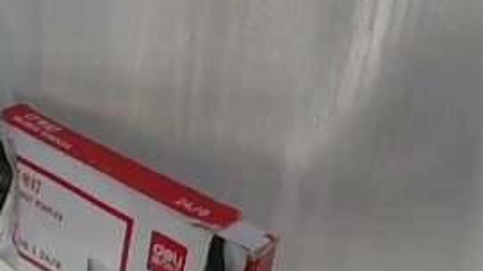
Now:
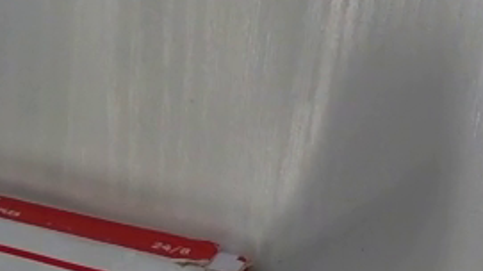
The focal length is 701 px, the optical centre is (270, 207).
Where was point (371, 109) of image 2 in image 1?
[415, 64]
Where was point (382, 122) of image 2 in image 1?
[424, 77]
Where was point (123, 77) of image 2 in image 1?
[183, 17]
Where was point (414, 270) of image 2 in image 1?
[442, 226]
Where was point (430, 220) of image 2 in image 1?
[462, 178]
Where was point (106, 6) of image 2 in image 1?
out of view
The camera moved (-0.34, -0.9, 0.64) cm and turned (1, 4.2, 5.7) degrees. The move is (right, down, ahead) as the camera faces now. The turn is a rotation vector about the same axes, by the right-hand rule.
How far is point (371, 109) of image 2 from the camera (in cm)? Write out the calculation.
In image 1: (415, 64)
Lens distortion: small
Corrected for the turn = (415, 64) rotated by (-1, -4.2, -5.7) degrees = (348, 67)
Disparity in y = 67 - 109 = -42 px
Pixels from centre = 67 - 207 = -140 px
Depth = (focal length * move down - pixels from centre * move ahead) / disparity = (701 * (-0.9) - (-140) * 0.64) / (-42) = (-630.9 - (-89.6)) / (-42) = -541.3 / (-42) = 12.9 cm
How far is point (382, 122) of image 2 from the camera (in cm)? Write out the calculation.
In image 1: (424, 77)
Lens distortion: small
Corrected for the turn = (424, 77) rotated by (-1, -4.2, -5.7) degrees = (358, 79)
Disparity in y = 79 - 122 = -43 px
Pixels from centre = 79 - 207 = -128 px
Depth = (focal length * move down - pixels from centre * move ahead) / disparity = (701 * (-0.9) - (-128) * 0.64) / (-43) = (-630.9 - (-81.92)) / (-43) = -548.98 / (-43) = 12.8 cm
